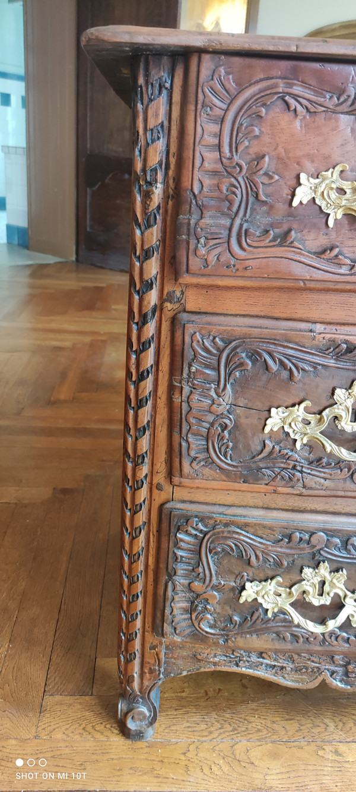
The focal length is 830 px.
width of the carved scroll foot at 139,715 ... 0.052 metres.
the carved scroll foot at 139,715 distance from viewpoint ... 1.084 metres.
